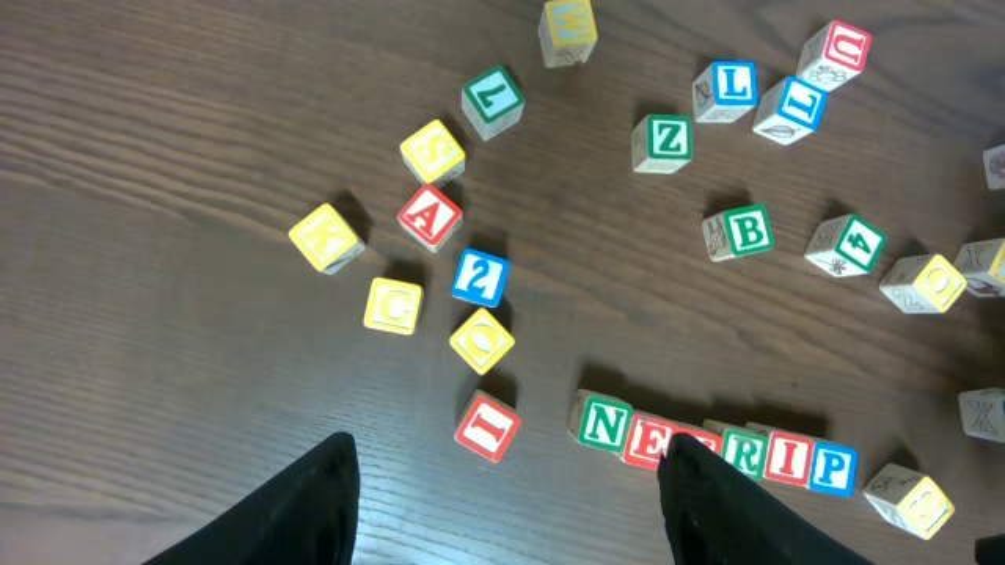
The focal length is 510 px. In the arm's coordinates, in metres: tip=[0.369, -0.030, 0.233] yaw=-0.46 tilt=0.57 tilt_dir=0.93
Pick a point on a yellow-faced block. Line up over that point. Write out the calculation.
Yellow-faced block: pixel (482, 342)
Where the gripper would land: (461, 372)
Error right in the image ≈ 0.012 m
Error up in the image ≈ 0.021 m
Image right, in the arm's axes = (cos(yaw), sin(yaw)) = (cos(-0.46), sin(-0.46)) = (0.896, -0.444)
Image up, in the arm's axes = (-sin(yaw), cos(yaw)) = (0.444, 0.896)
Move = error right × image right + error up × image up = 0.012 × (0.896, -0.444) + 0.021 × (0.444, 0.896) = (0.020, 0.013) m
Target = tip + move = (0.369, -0.030) + (0.020, 0.013) = (0.389, -0.017) m
Distance to move = √(0.020² + 0.013²) = 0.024 m
Already lined up (within 0.02 m)? 0.024 ≥ 0.02, so no
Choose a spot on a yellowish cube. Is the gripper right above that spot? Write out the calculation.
Yellowish cube: pixel (330, 244)
Where the gripper would land: (461, 372)
Error right in the image ≈ -0.079 m
Error up in the image ≈ 0.077 m
Image right, in the arm's axes = (cos(yaw), sin(yaw)) = (cos(-0.46), sin(-0.46)) = (0.896, -0.444)
Image up, in the arm's axes = (-sin(yaw), cos(yaw)) = (0.444, 0.896)
Move = error right × image right + error up × image up = -0.079 × (0.896, -0.444) + 0.077 × (0.444, 0.896) = (-0.037, 0.104) m
Target = tip + move = (0.369, -0.030) + (-0.037, 0.104) = (0.332, 0.074) m
Distance to move = √((-0.037)² + 0.104²) = 0.110 m
Lined up (within 0.02 m)? 0.110 ≥ 0.02, so no
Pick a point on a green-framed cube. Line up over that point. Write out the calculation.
Green-framed cube: pixel (665, 131)
Where the gripper would land: (461, 372)
Error right in the image ≈ 0.126 m
Error up in the image ≈ 0.157 m
Image right, in the arm's axes = (cos(yaw), sin(yaw)) = (cos(-0.46), sin(-0.46)) = (0.896, -0.444)
Image up, in the arm's axes = (-sin(yaw), cos(yaw)) = (0.444, 0.896)
Move = error right × image right + error up × image up = 0.126 × (0.896, -0.444) + 0.157 × (0.444, 0.896) = (0.183, 0.085) m
Target = tip + move = (0.369, -0.030) + (0.183, 0.085) = (0.552, 0.055) m
Distance to move = √(0.183² + 0.085²) = 0.202 m
Already lined up (within 0.02 m)? 0.202 ≥ 0.02, so no
